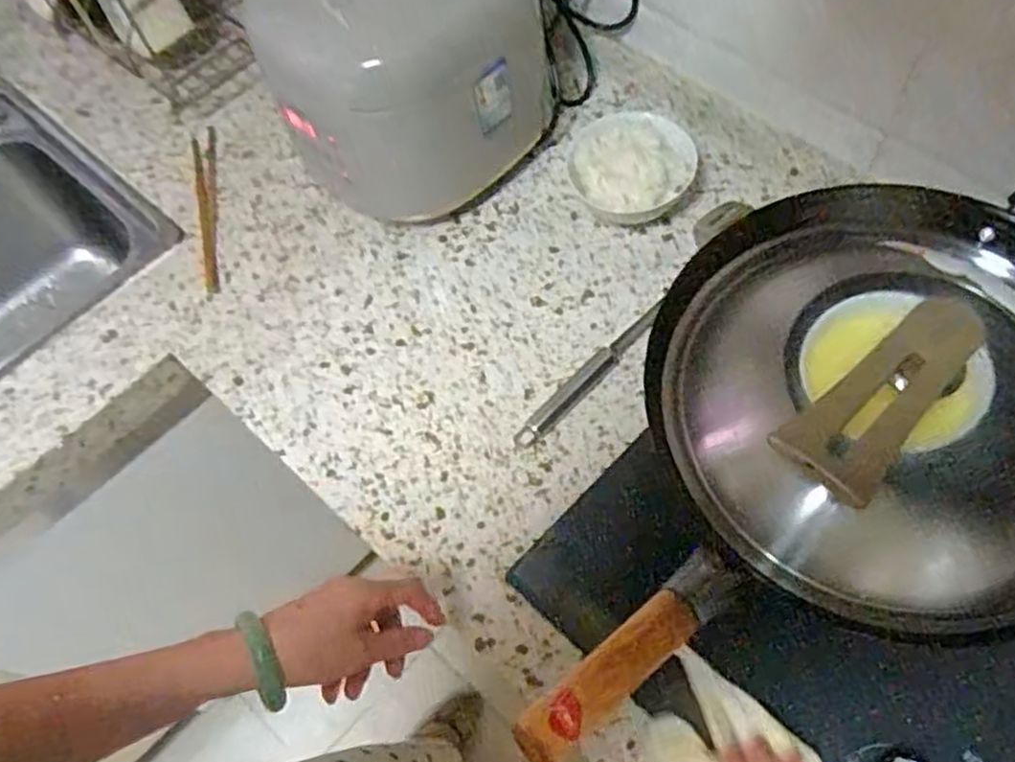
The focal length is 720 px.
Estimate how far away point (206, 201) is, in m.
0.803
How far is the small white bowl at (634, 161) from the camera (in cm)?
76.4
